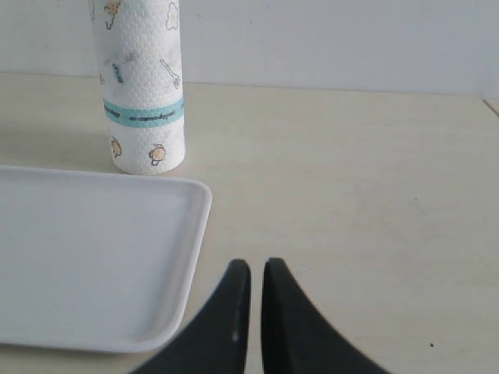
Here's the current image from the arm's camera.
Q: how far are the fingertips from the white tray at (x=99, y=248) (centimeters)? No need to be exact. The white tray at (x=99, y=248) lies roughly 28 centimeters from the fingertips.
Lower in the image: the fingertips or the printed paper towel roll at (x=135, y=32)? The fingertips are lower in the image.
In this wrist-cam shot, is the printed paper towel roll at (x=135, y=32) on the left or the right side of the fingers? In this image, the printed paper towel roll at (x=135, y=32) sits on the gripper's left.
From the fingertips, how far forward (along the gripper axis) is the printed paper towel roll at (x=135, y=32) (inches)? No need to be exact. Only counting the approach direction, the printed paper towel roll at (x=135, y=32) is forward of the fingertip plane by 11 inches.
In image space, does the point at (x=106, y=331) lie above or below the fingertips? The point at (x=106, y=331) appears below the fingertips in the image.
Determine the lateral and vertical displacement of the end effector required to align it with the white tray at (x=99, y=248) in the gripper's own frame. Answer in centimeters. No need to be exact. In the gripper's frame, pointing the fingers straight at the white tray at (x=99, y=248) calls for a shift of 14 centimeters to the left and 11 centimeters down.
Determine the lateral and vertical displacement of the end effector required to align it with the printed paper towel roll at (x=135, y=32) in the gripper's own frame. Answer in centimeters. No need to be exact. To center the printed paper towel roll at (x=135, y=32) on the tool axis, the gripper moves 11 centimeters to the left and 7 centimeters up.
